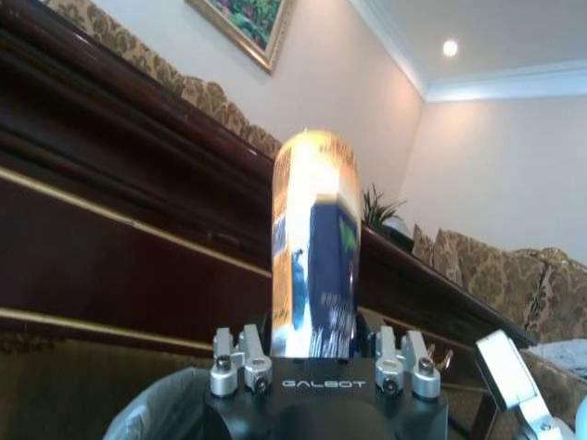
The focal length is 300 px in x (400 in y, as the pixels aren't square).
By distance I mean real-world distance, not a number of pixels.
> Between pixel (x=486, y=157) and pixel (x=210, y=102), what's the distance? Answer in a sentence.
Measured point to point, pixel (x=486, y=157) and pixel (x=210, y=102) are 9.0 feet apart.
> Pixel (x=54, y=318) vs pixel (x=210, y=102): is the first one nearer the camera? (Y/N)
Y
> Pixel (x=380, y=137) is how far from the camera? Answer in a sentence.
From where the picture was taken, pixel (x=380, y=137) is about 11.1 feet away.
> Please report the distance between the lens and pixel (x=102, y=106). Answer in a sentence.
The z-distance from the camera to pixel (x=102, y=106) is 0.9 feet.
